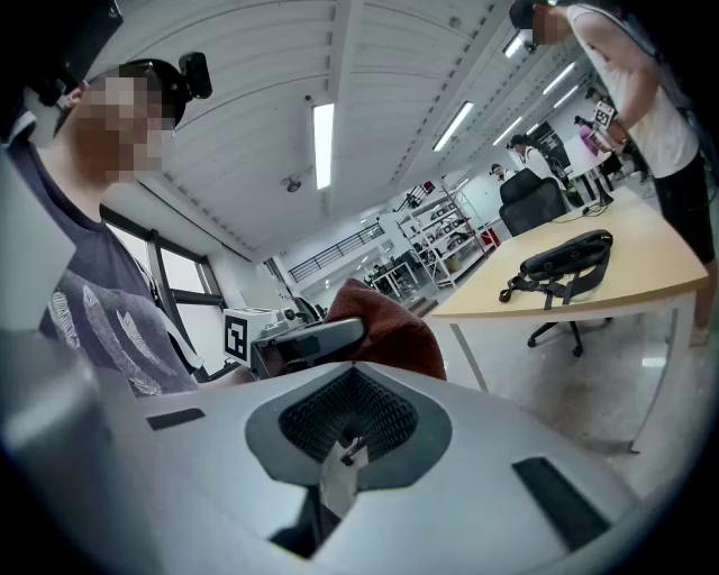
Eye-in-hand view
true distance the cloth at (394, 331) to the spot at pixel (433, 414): 0.12 m
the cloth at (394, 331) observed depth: 0.17 m
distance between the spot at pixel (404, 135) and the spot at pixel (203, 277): 3.83 m
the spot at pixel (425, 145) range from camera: 2.58 m
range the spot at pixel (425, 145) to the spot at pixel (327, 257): 3.30 m
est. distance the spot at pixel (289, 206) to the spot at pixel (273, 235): 0.80 m
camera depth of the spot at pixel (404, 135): 2.35 m
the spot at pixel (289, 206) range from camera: 2.62 m
